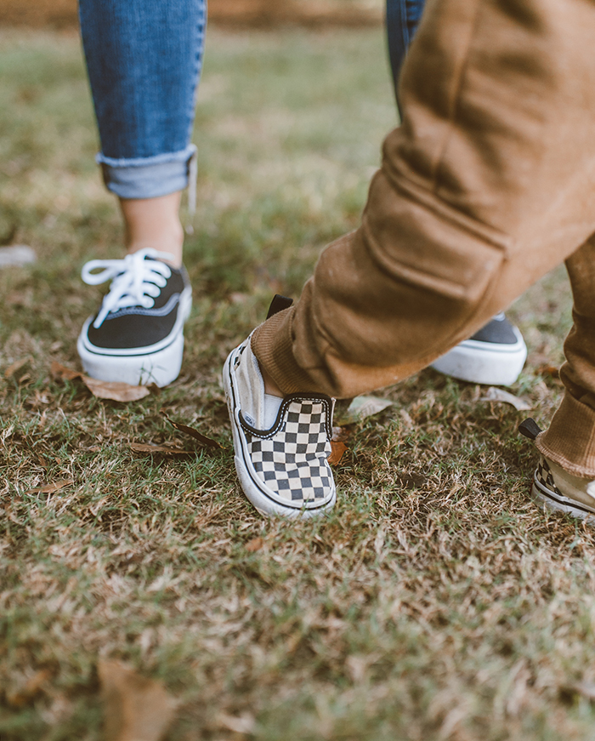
**Question:** What's the grasp width for the white rubber sole @ (x=248, y=470), in metres? Format: JSON
**Answer:** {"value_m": 0.075}

**Question:** Any idea how far the white shoelace @ (x=128, y=280) is from the brown pant cuff @ (x=280, y=353), in metres? Format: JSON
**Answer:** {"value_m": 0.248}

**Question:** How far apart are the rolled denim cuff @ (x=147, y=173) and the white rubber sole @ (x=248, y=470) in real space, point to point, in metres? Format: JSON
**Answer:** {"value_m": 0.332}

